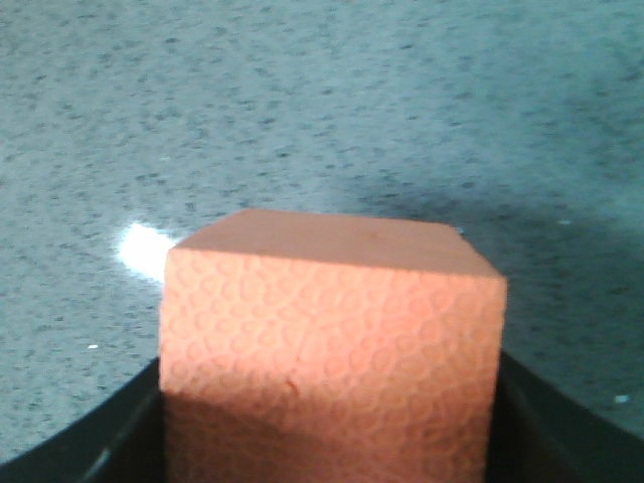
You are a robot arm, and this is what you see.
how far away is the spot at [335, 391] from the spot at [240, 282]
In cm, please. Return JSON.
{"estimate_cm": 2.5}
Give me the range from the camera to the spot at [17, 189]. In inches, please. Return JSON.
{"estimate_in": 9.3}
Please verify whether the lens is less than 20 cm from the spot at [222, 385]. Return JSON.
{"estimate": true}
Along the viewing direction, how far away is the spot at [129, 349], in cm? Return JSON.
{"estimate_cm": 22.6}
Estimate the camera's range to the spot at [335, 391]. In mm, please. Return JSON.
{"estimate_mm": 86}
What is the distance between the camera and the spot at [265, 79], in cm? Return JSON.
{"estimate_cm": 21.7}
